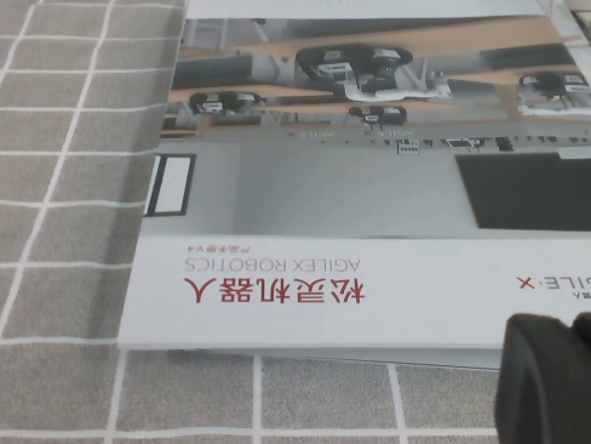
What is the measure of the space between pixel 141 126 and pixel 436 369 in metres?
0.20

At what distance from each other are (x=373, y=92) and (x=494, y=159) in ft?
0.25

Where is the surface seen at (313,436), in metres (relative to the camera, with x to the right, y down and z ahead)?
(0.006, 0.071, 0.247)

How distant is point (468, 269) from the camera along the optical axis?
27.4 centimetres

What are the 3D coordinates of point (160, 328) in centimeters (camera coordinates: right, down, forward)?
(-4.8, 3.7, 26.1)

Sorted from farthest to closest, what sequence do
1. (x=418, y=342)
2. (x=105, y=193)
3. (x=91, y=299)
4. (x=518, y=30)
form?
(x=518, y=30), (x=105, y=193), (x=91, y=299), (x=418, y=342)

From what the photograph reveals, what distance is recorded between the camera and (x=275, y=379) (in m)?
0.26

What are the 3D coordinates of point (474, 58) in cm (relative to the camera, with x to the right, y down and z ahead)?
(9.4, -8.6, 38.9)

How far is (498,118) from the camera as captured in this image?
34.7cm

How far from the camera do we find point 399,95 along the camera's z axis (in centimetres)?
36.6

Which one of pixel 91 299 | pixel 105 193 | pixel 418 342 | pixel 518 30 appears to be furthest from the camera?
pixel 518 30

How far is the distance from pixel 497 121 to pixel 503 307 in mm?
115

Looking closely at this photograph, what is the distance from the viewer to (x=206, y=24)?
0.43 m

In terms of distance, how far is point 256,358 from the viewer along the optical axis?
27.0cm

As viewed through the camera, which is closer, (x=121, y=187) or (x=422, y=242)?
(x=422, y=242)

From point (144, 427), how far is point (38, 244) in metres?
0.11

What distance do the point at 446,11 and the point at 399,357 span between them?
245 mm

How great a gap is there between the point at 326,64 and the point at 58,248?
0.550 feet

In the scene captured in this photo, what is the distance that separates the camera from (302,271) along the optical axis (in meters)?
0.28

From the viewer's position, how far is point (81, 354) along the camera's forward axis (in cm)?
27.5

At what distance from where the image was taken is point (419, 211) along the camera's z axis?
11.75 inches

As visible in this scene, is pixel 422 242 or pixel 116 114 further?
pixel 116 114

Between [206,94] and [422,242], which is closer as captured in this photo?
[422,242]
